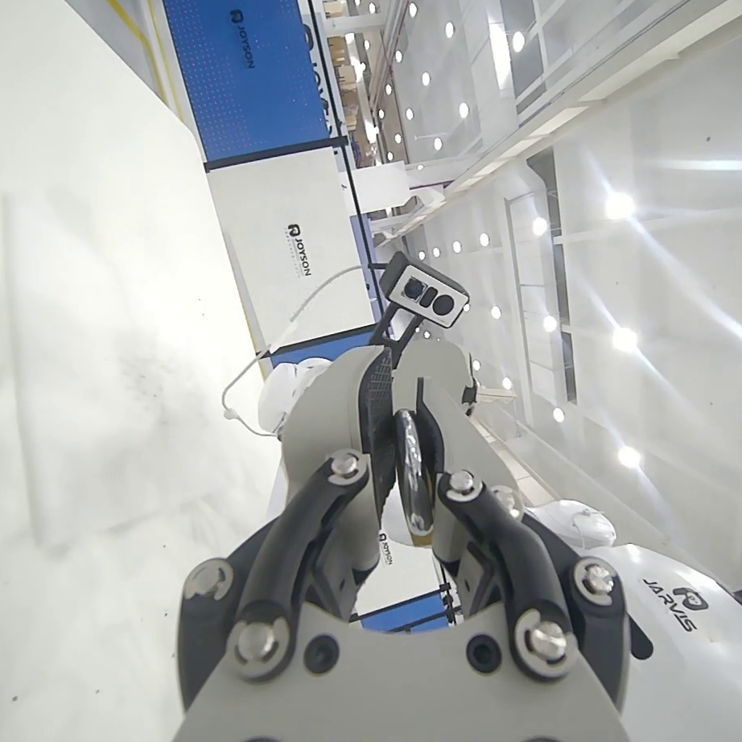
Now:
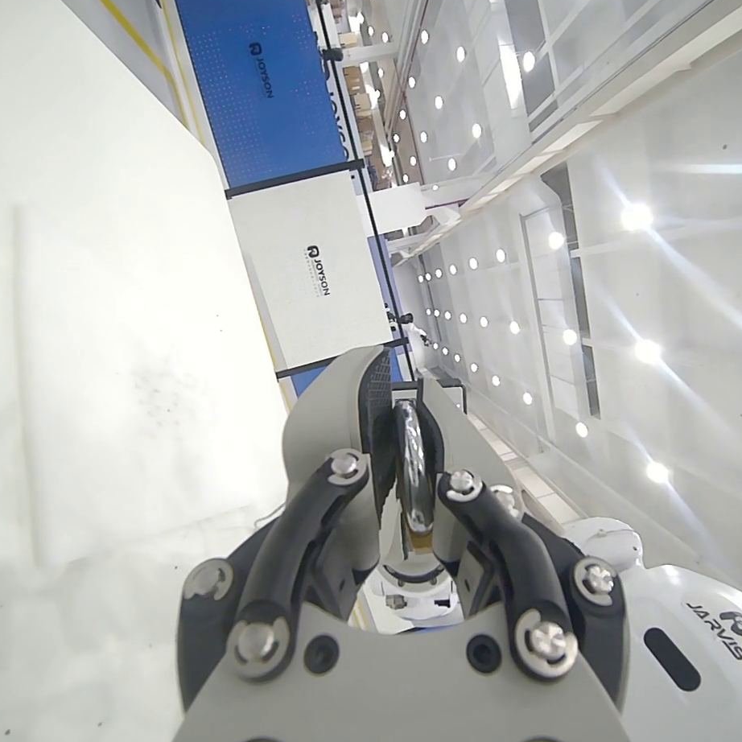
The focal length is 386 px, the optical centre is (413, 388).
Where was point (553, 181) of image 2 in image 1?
[538, 166]
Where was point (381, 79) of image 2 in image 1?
[367, 51]
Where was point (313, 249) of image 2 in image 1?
[294, 228]
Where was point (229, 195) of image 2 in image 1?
[208, 168]
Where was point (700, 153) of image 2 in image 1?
[684, 144]
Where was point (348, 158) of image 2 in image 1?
[332, 134]
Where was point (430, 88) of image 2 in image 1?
[417, 63]
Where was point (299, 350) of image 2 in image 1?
[279, 331]
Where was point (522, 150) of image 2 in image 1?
[509, 132]
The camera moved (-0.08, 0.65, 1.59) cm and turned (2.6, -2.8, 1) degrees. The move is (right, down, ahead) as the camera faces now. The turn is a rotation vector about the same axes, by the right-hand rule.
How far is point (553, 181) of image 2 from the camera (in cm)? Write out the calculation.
In image 1: (538, 166)
Lens distortion: small
Corrected for the turn = (538, 166) rotated by (-2.6, 2.8, -1) degrees = (552, 183)
Shift in y = 183 - 181 = 2 px, too small to triangulate
Depth by eye ~ 487.3 cm
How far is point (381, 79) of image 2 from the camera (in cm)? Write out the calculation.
In image 1: (367, 51)
Lens distortion: too large to triangulate
Depth by eye ~ 629.5 cm
